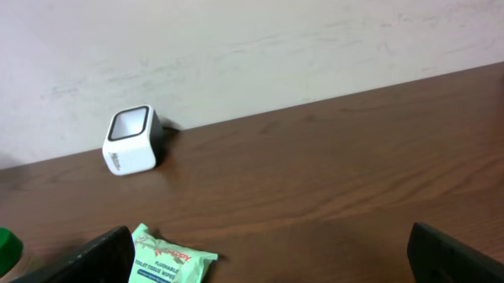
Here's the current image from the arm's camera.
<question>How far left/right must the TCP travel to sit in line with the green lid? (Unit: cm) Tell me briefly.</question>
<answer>Should be 25.7 cm left.</answer>
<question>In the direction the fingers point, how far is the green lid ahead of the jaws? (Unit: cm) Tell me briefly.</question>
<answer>Something like 13.3 cm.</answer>
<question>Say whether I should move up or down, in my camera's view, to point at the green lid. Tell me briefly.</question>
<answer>Move down in the image.</answer>
